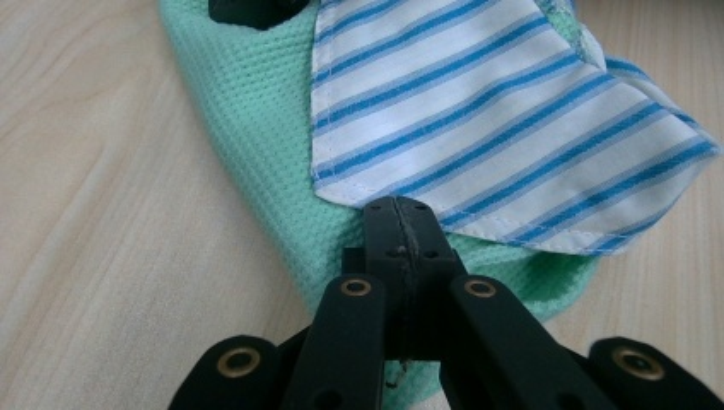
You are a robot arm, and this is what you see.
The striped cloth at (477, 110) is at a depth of 11 cm.
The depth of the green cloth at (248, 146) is 10 cm.
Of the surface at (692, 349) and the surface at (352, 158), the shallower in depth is the surface at (352, 158).
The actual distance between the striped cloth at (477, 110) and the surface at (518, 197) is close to 3 cm.
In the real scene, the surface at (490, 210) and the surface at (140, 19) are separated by 14 cm, point to point.
